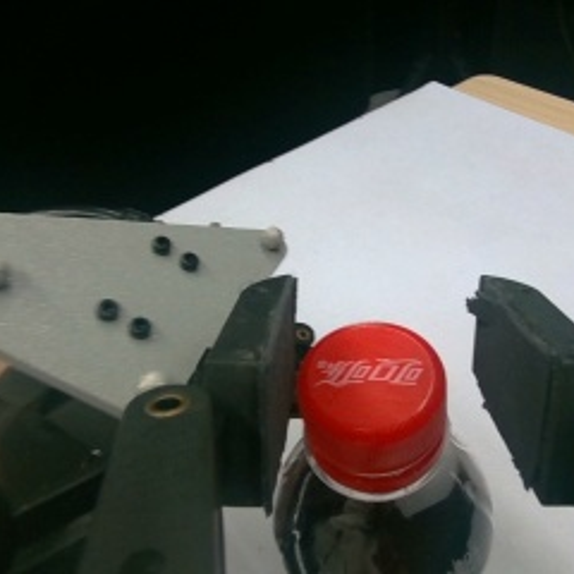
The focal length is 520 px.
width of the red cap at pixel (371, 369)?
Answer:
2.4 cm
Depth reading at the red cap at pixel (371, 369)?
Answer:
9.3 cm
